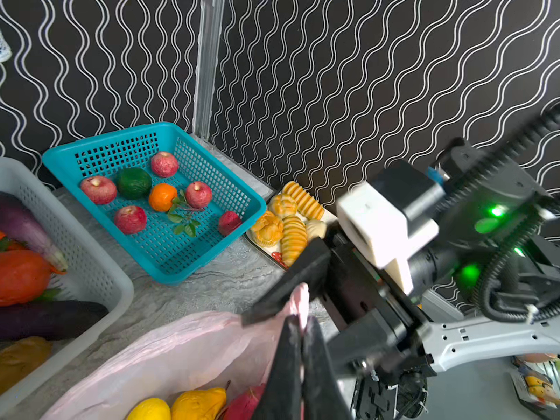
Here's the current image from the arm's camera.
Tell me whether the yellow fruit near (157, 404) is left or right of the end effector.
left
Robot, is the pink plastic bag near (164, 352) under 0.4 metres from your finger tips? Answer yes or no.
yes
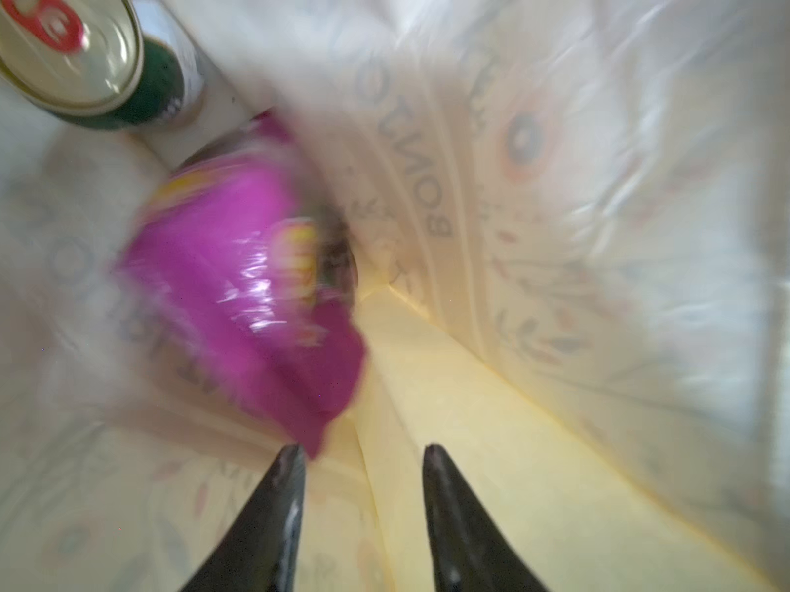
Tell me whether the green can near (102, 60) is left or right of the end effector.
left
